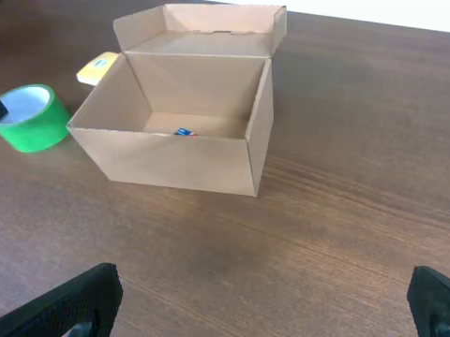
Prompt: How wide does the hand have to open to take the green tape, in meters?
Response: 0.101 m.

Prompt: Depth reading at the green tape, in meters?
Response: 0.402 m.

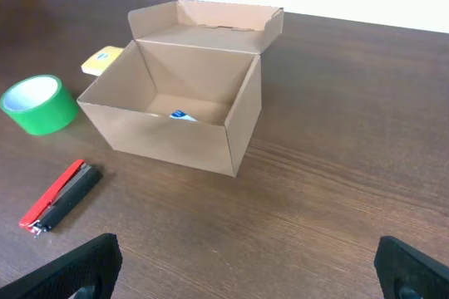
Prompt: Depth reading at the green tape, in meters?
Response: 0.398 m.

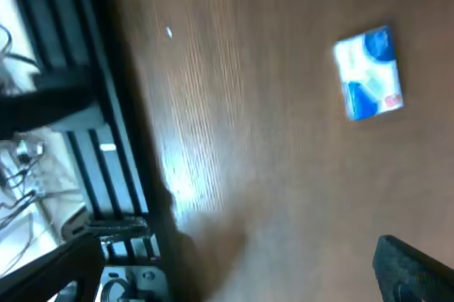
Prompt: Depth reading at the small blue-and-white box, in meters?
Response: 0.177 m.

